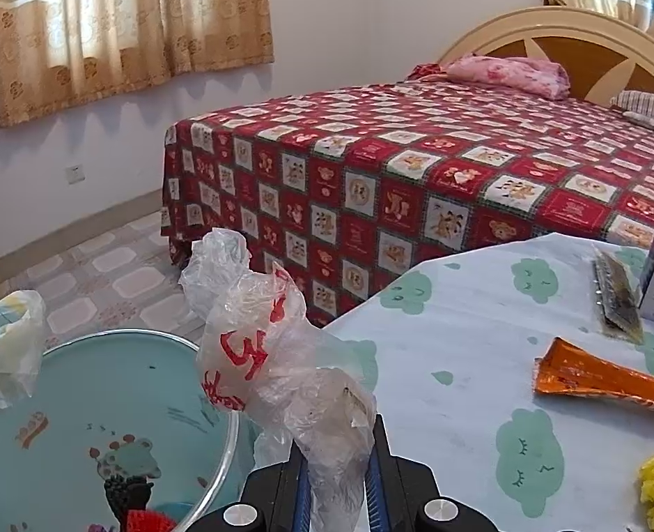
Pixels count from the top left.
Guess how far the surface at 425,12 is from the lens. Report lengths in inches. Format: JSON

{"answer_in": 100.1}

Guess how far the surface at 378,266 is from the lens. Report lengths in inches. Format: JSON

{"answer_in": 33.4}

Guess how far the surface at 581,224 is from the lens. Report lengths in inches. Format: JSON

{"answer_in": 20.1}

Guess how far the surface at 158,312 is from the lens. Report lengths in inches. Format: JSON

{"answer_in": 55.1}

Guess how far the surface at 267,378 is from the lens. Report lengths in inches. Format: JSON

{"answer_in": 4.5}

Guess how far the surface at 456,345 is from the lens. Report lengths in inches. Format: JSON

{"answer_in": 11.0}

